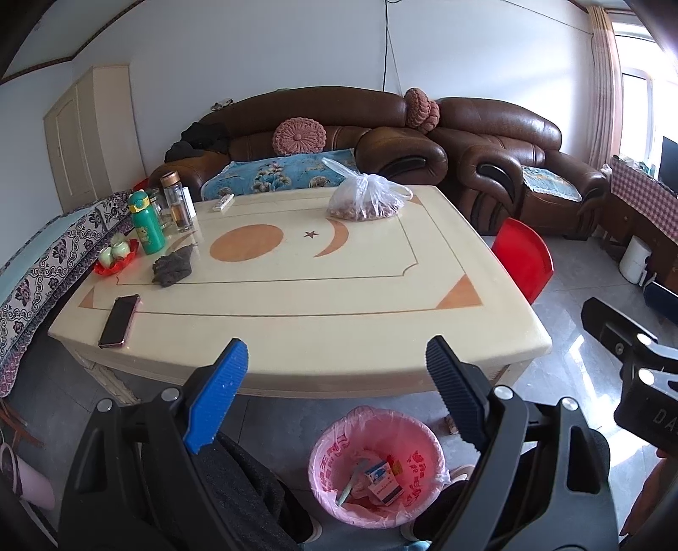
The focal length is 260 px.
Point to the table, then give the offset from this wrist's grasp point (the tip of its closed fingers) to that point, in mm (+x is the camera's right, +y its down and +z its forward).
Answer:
[297,339], offset (-68, 73, 277)

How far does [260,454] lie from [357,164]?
1424mm

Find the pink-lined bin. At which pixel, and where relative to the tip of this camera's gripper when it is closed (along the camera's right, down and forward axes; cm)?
[377,466], offset (9.1, 42.4, 35.7)

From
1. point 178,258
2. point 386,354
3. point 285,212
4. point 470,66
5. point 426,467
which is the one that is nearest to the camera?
point 386,354

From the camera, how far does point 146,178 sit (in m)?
2.145

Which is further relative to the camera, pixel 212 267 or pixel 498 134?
pixel 498 134

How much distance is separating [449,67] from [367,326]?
2.304m

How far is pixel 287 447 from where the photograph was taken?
0.645 metres

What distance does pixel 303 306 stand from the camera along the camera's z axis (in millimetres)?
467

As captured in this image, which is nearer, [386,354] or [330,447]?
[386,354]

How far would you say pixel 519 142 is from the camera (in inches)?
62.36

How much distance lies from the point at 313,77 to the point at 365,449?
234.2 centimetres

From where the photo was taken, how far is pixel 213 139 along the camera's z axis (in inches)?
61.94

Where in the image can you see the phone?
[120, 320]

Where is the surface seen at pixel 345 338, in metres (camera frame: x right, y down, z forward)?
(0.010, 0.104, 0.405)

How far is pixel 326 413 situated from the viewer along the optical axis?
0.737 m

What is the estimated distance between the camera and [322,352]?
1.267ft

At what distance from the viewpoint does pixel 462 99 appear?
1.590 m

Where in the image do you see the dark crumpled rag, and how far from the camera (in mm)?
(173,266), 549 mm

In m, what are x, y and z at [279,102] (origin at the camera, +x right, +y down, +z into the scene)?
(-0.446, -1.273, 1.609)

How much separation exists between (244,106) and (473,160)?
167.7cm
